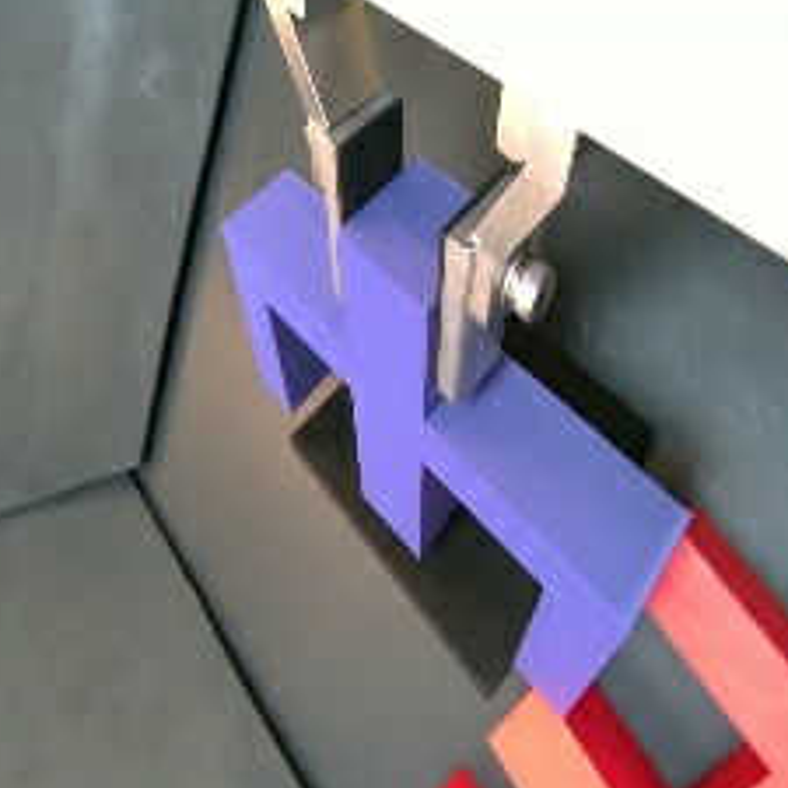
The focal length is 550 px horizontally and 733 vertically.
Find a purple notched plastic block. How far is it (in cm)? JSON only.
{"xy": [590, 527], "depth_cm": 13.5}
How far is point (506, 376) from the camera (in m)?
0.155
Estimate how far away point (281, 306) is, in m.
0.184
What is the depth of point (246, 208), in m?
0.191
